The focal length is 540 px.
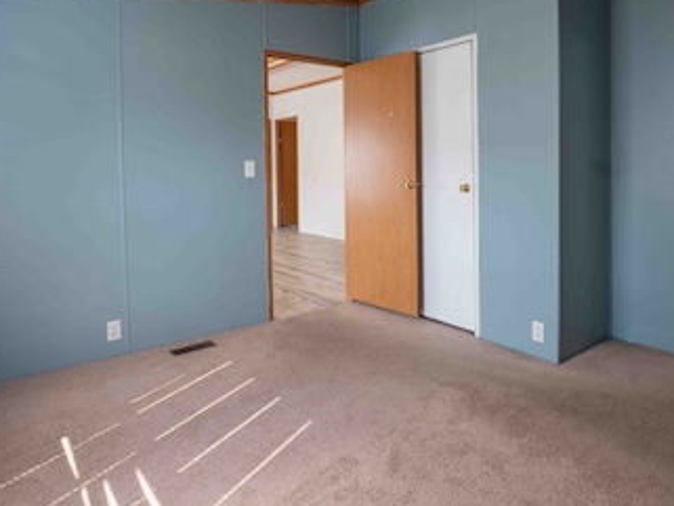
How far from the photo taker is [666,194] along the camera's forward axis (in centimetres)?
305

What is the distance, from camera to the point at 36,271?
3.37 metres

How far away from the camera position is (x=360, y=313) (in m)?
4.33

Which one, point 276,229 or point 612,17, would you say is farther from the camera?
point 276,229

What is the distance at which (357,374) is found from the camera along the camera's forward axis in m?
3.16

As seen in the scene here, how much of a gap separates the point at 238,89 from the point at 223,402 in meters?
2.15

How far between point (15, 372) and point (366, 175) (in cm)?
266

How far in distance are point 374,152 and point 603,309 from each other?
1.96m

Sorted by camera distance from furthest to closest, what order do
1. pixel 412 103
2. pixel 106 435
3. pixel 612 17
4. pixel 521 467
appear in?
pixel 412 103 → pixel 612 17 → pixel 106 435 → pixel 521 467

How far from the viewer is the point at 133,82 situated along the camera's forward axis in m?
3.48

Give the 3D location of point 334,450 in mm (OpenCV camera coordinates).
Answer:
(0, 806, 2407)

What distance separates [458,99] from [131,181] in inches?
88.5

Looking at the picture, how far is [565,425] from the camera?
250 centimetres

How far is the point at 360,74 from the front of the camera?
4169mm

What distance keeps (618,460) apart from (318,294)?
10.1ft

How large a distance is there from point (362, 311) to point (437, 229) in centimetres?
94

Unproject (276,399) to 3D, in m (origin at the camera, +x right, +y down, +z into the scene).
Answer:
(-0.30, 0.72, 2.90)

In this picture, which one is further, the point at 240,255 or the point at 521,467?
the point at 240,255

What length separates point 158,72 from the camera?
3540 millimetres

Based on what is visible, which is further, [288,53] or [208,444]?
[288,53]

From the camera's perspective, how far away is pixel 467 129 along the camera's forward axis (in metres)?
3.54

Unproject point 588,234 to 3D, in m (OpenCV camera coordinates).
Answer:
(1.52, -0.13, 3.21)

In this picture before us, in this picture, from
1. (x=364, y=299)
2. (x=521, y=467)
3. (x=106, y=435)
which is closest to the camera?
(x=521, y=467)
